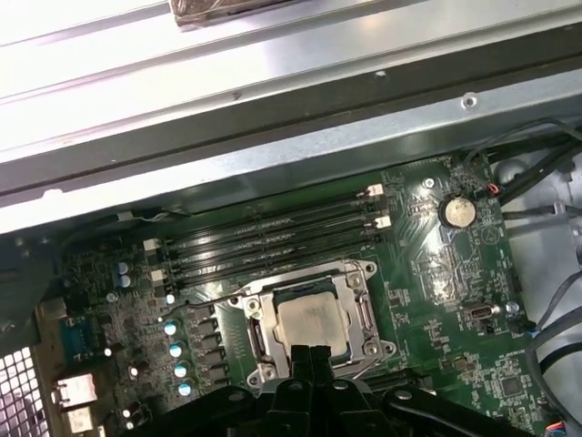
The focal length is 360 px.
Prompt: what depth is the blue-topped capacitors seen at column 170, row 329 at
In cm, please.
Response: roughly 23.7 cm

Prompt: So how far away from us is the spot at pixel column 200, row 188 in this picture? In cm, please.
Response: roughly 10.3 cm

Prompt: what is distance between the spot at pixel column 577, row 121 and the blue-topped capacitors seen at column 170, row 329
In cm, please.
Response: roughly 30.5 cm

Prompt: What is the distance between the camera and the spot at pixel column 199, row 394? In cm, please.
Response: roughly 24.4 cm

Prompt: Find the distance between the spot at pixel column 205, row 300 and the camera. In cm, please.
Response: roughly 24.5 cm

